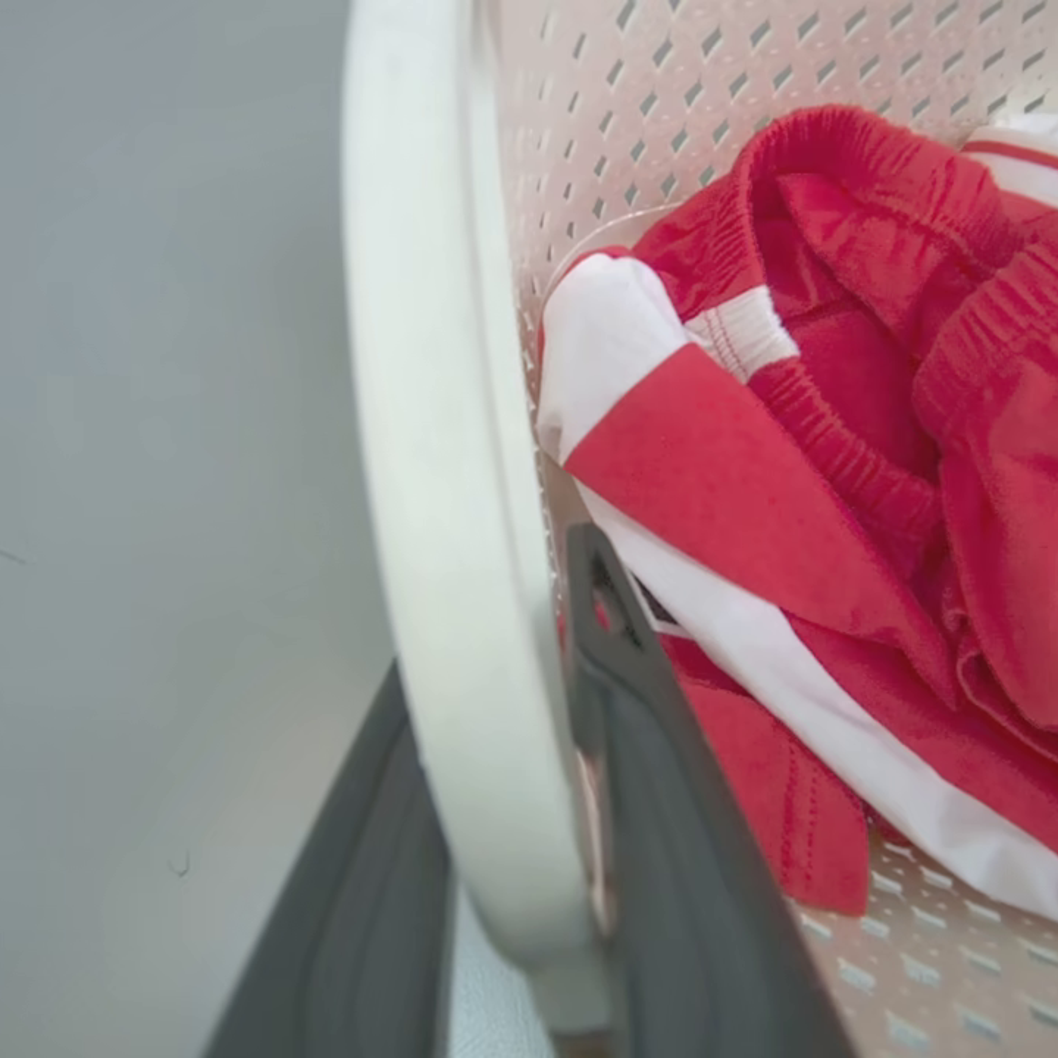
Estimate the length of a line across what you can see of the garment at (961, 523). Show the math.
Physical size ≈ 14.1 cm
Opposite edges: (950, 868), (974, 162)
Apparent size = sqrt((974 - 950)^2 + (868 - 162)^2) = 706 px
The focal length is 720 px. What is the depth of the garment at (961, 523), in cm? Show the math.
Depth = focal length * physical size / apparent size = 720 * 14.1 / 706 = 14.4 cm
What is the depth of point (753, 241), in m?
0.157
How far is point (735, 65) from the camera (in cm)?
16.2
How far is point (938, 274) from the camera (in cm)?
14.7
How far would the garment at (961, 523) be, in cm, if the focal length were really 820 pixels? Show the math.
Depth = focal length * physical size / apparent size = 820 * 14.1 / 706 = 16.4 cm
